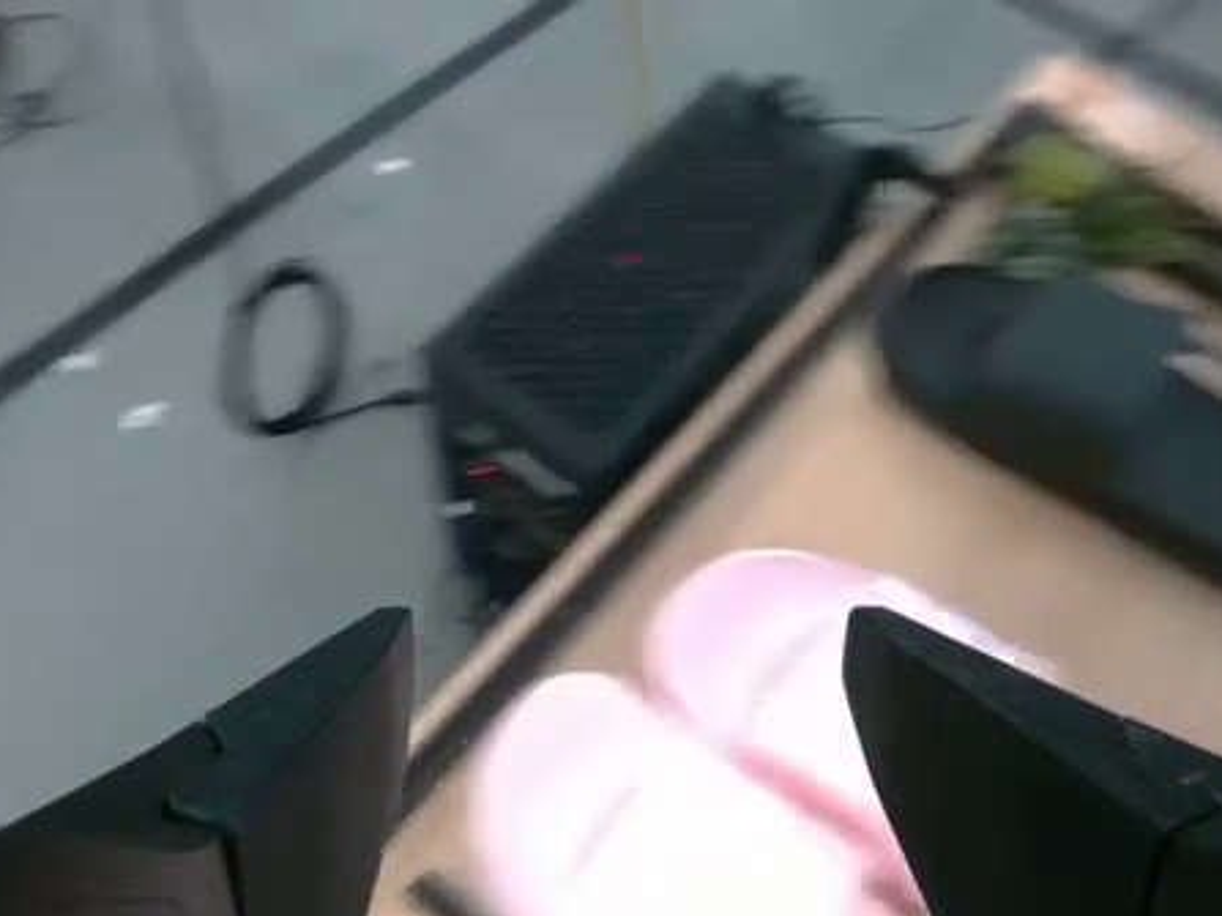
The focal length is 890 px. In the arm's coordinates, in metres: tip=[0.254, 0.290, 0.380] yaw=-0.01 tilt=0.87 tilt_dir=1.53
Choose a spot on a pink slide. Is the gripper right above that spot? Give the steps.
Pink slide: pixel (660, 873)
Where the gripper would land: (568, 870)
Error right in the picture ~ 0.028 m
Error up in the picture ~ -0.002 m
Picture right, in the arm's axes = (cos(yaw), sin(yaw)) = (cos(-0.01), sin(-0.01)) = (1.000, -0.010)
Picture up, in the arm's axes = (-sin(yaw), cos(yaw)) = (0.010, 1.000)
Move = error right * picture right + error up * picture up = 0.028 * (1.000, -0.010) + (-0.002) * (0.010, 1.000) = (0.028, -0.002) m
Target = tip + move = (0.254, 0.290) + (0.028, -0.002) = (0.282, 0.288) m
Distance to move = sqrt(0.028**2 + (-0.002)**2) = 0.028 m
Lined up (within 0.02 m)? 0.028 >= 0.02, so no
